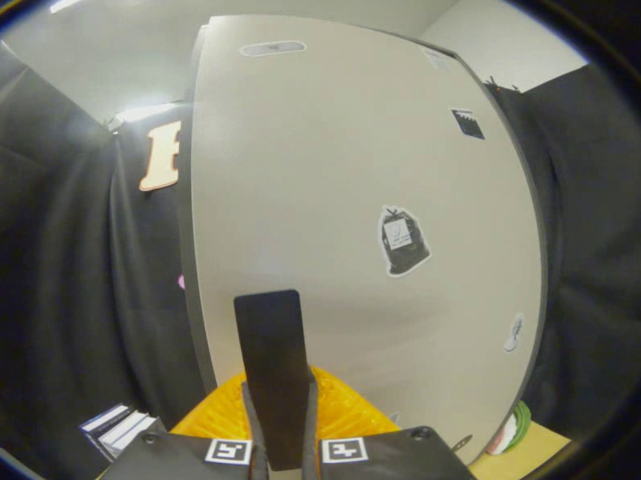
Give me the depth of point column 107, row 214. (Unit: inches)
Roughly 26.4 in from the viewpoint.
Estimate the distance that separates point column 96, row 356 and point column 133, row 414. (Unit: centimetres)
Around 28.8 cm.
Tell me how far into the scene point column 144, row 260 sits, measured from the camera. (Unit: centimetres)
About 65.5 cm.
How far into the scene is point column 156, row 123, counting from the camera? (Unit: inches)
Looks like 31.7 in.
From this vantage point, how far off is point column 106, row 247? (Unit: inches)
Roughly 24.9 in from the viewpoint.
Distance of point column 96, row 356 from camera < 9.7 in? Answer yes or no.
No.
